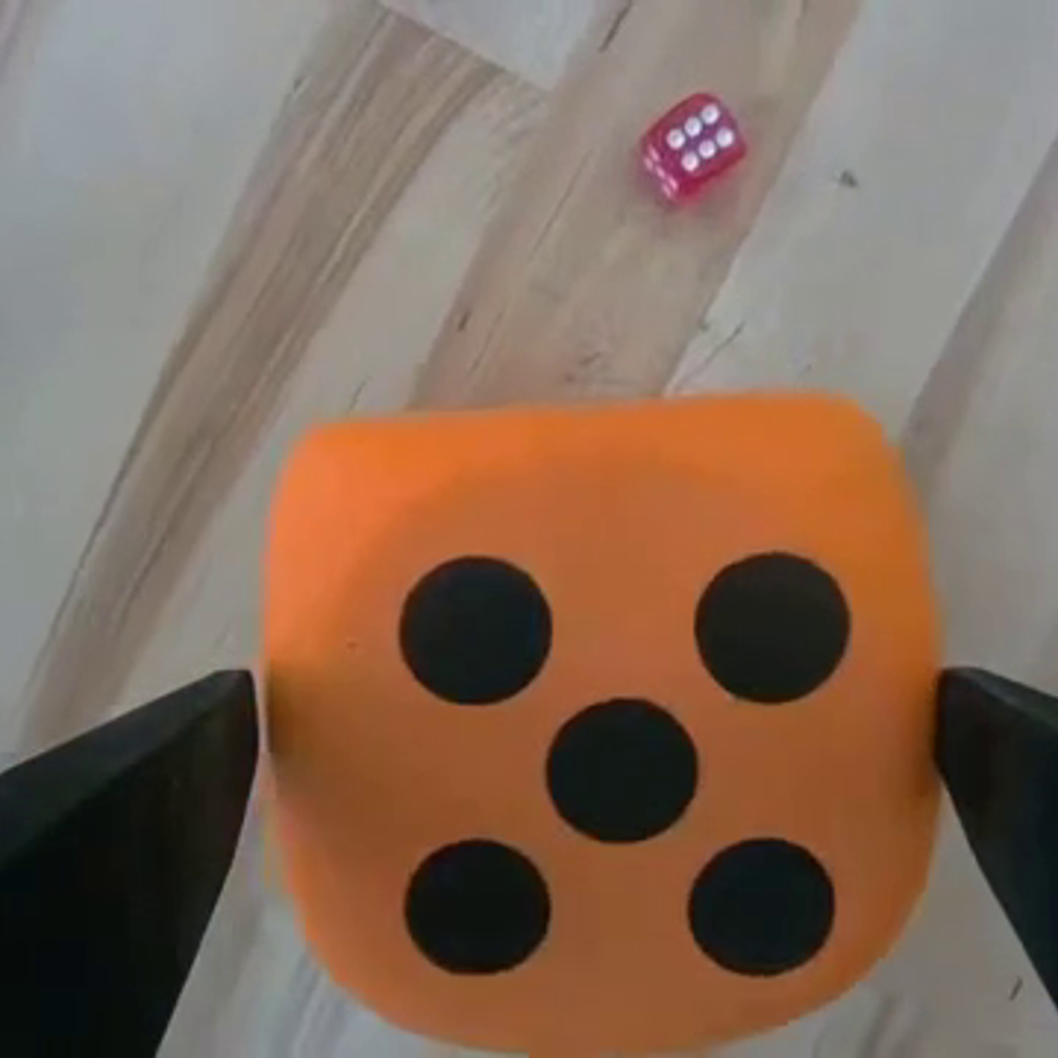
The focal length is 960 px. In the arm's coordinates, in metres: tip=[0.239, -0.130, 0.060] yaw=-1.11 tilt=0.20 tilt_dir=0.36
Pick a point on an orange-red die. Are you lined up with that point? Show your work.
Orange-red die: pixel (601, 592)
Going straight down, the gripper lands at: (601, 703)
Error right in the picture ≈ -0.001 m
Error up in the picture ≈ 0.014 m
Picture right, in the arm's axes = (cos(yaw), sin(yaw)) = (cos(-1.11), sin(-1.11)) = (0.445, -0.896)
Picture up, in the arm's axes = (-sin(yaw), cos(yaw)) = (0.896, 0.445)
Move = error right × picture right + error up × picture up = -0.001 × (0.445, -0.896) + 0.014 × (0.896, 0.445) = (0.012, 0.007) m
New position = tip + move = (0.239, -0.130) + (0.012, 0.007) = (0.251, -0.123) m
Length of the move = √(0.012² + 0.007²) = 0.014 m
Lined up (within 0.02 m)? 0.014 < 0.02, so yes
